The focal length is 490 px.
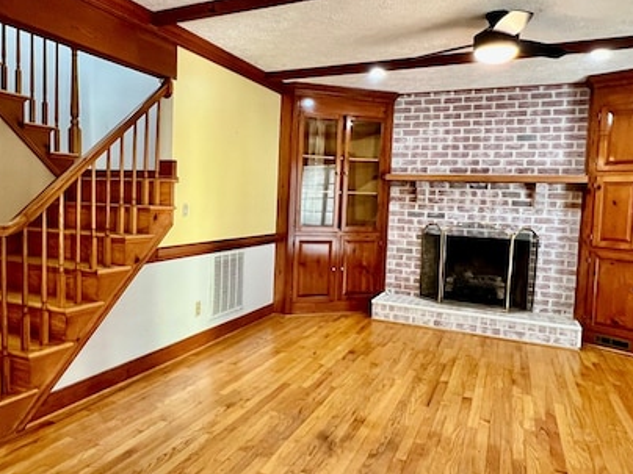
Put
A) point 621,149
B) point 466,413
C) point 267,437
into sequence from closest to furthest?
point 267,437 → point 466,413 → point 621,149

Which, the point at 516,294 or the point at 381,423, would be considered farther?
the point at 516,294

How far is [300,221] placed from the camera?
17.3 ft

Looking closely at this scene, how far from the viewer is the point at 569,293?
4.96m

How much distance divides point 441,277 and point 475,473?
2.93 meters

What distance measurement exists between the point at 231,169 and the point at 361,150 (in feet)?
6.03

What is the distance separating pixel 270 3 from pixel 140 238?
5.39 ft

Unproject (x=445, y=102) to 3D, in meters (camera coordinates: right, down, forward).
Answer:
(1.34, -1.44, 5.30)

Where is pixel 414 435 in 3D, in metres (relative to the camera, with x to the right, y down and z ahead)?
(0.52, 1.08, 2.76)

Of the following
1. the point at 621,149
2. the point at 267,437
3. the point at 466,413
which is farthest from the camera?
the point at 621,149

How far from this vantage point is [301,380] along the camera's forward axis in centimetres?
342

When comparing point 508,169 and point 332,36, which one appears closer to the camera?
point 332,36

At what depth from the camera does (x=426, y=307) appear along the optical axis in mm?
5105

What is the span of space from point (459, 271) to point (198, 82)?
328cm

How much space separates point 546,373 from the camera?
3.90 m

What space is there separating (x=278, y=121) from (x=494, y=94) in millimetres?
2197

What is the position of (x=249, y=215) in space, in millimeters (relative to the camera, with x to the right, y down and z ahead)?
(-647, -212, 4550)

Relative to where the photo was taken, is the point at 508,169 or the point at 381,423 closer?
the point at 381,423

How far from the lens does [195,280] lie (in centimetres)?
381

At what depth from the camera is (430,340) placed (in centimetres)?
461

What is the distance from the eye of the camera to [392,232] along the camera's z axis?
558 centimetres

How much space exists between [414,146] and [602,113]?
1701 millimetres

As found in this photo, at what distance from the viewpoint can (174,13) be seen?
116 inches
